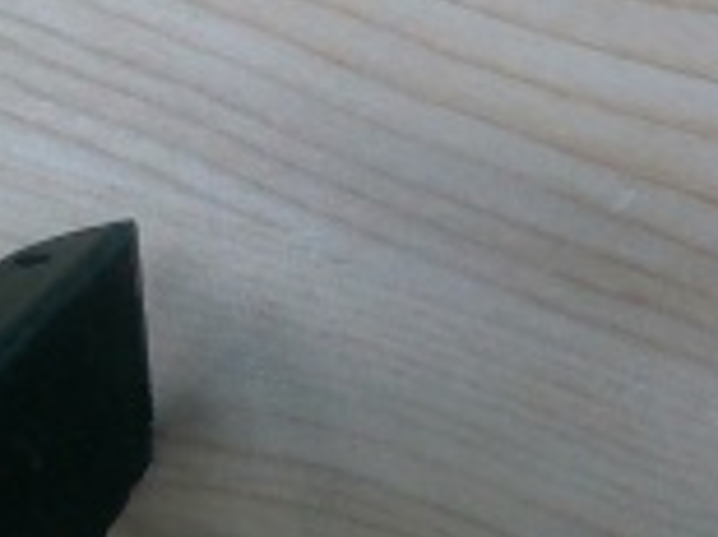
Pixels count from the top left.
Let me know how far beyond the spot at pixel (414, 437) the spot at pixel (294, 20) sits along the viewing direction. Report lengths in millimetres. A rough figure will do. Digits only.
Answer:
24
What's the depth to the spot at pixel (182, 150)? Report lengths in millimetres. A rough figure will do. Digits only.
Answer:
120
From where this photo was taken, how far away is the spot at pixel (646, 256)? Report lengths in millimetres. A rough figure will do. Digits only.
Answer:
109
Give an estimate of the distance between the spot at pixel (650, 243) and the spot at pixel (294, 20). Report lengths in millimetres. A rough figure will do. Digits only.
Answer:
53
Compute the depth of the spot at pixel (650, 243) in camera coordinates. Report lengths in millimetres. A rough figure will do. Digits only.
Answer:
110
How far does the spot at pixel (400, 405) lie from the point of view of this shot? Report lengths in millimetres. A rough figure will do. Digits only.
Answer:
105
Along the viewing direction, how far away is the spot at pixel (613, 34)? Report lengths in millimetres. A rough figure will do. Digits only.
Answer:
122
